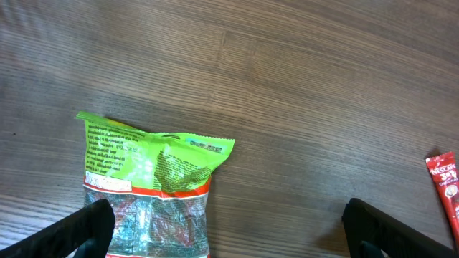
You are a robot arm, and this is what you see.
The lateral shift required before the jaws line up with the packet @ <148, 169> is 7.3 centimeters to the left.
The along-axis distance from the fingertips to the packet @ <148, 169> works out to 10.3 centimeters.
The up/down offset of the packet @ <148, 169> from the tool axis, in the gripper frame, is 5.4 centimeters down.
